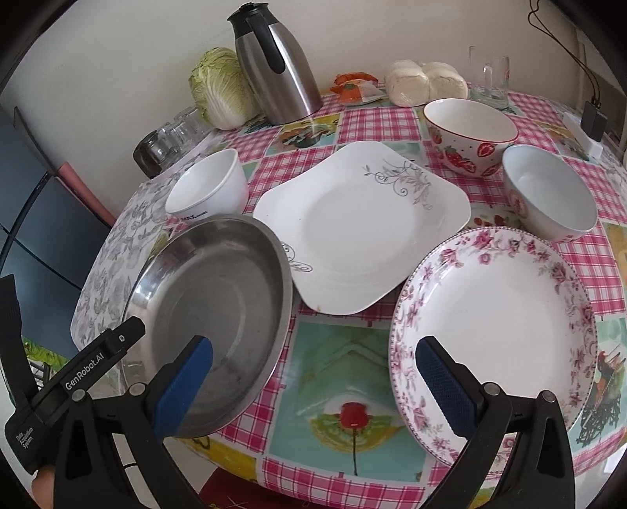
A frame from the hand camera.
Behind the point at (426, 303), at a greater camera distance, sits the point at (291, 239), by 70 mm.
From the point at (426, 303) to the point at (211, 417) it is 192 mm.
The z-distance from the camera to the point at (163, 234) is 350 mm.
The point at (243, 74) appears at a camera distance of 372 mm.
